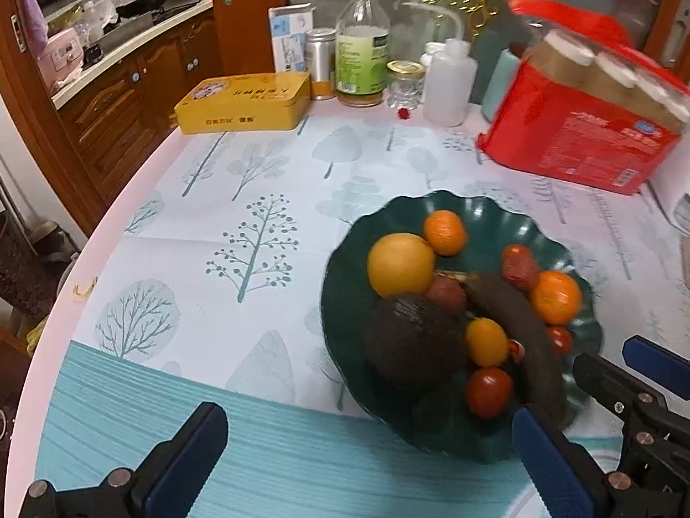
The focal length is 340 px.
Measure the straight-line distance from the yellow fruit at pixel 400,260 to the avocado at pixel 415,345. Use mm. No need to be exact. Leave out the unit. 68
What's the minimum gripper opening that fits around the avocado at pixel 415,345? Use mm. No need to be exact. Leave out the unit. 61
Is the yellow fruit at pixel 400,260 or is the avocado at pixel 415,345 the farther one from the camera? yellow fruit
